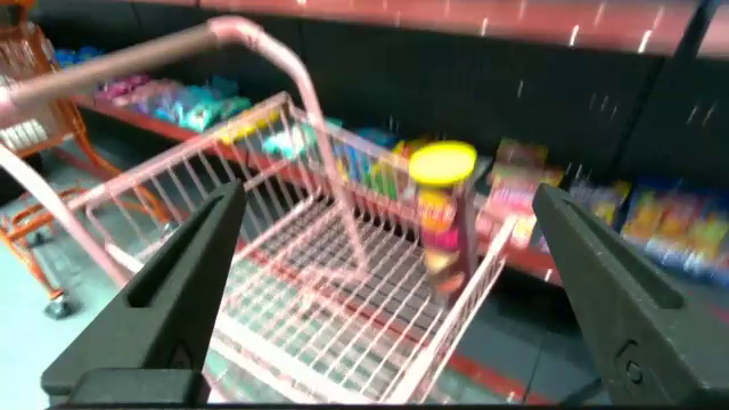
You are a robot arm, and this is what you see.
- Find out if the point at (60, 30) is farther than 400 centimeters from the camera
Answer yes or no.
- no
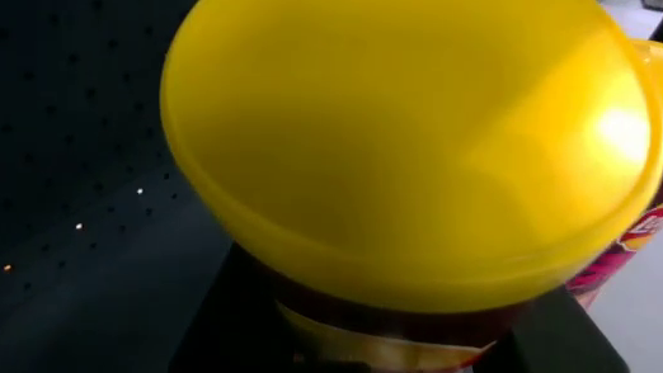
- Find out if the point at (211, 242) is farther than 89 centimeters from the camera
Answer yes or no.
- no
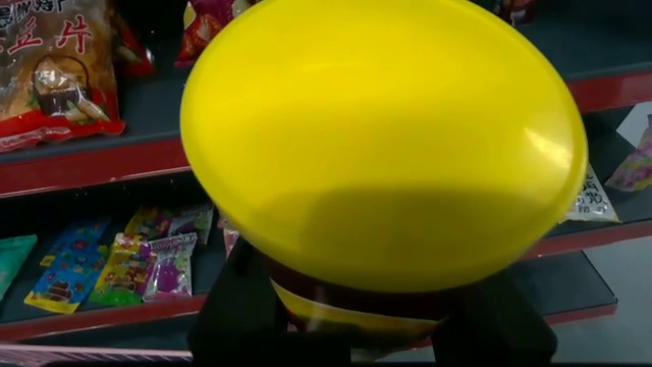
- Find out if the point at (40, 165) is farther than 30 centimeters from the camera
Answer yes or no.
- yes
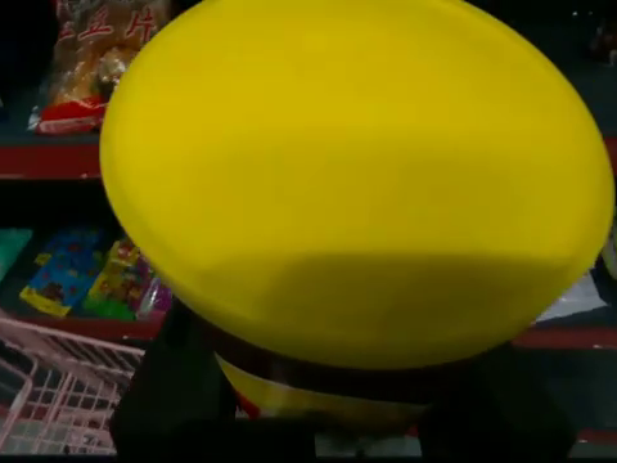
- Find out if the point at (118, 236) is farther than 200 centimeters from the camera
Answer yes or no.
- no
